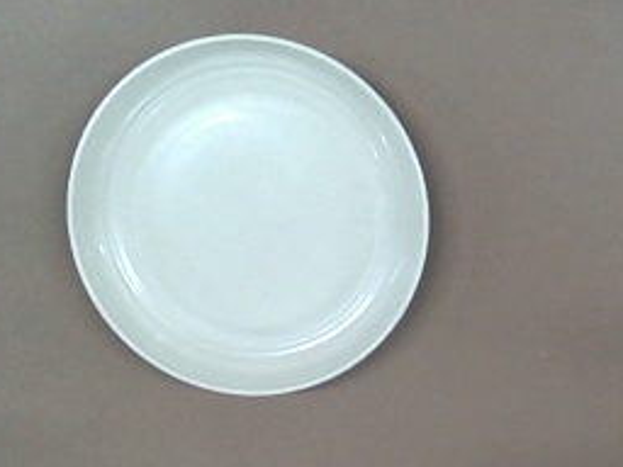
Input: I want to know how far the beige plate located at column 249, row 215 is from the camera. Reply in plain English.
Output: The beige plate located at column 249, row 215 sits about 536 millimeters away.
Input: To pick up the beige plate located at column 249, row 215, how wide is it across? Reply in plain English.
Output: 199 millimeters or so.
